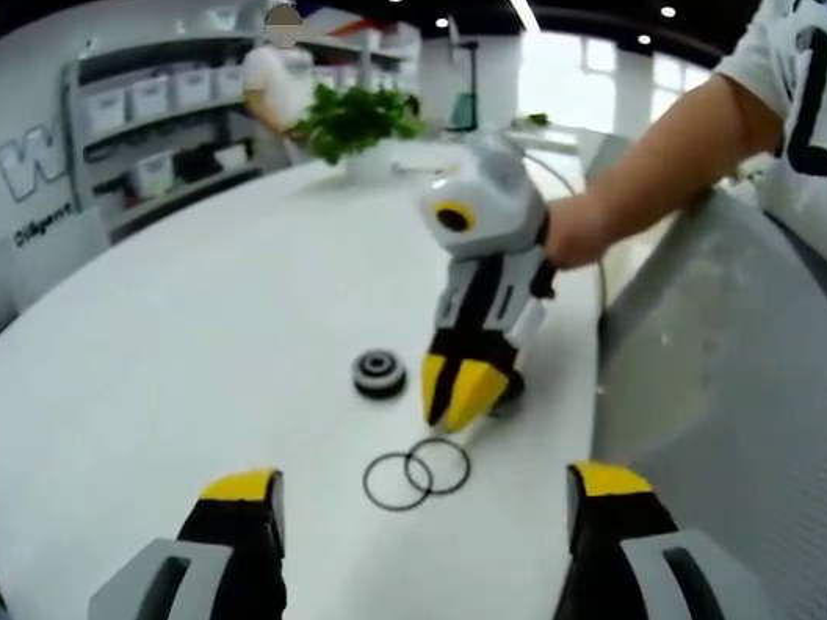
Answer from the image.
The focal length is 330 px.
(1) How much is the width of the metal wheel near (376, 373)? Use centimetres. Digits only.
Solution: 4.2
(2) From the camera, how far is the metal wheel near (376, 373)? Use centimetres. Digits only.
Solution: 25.3
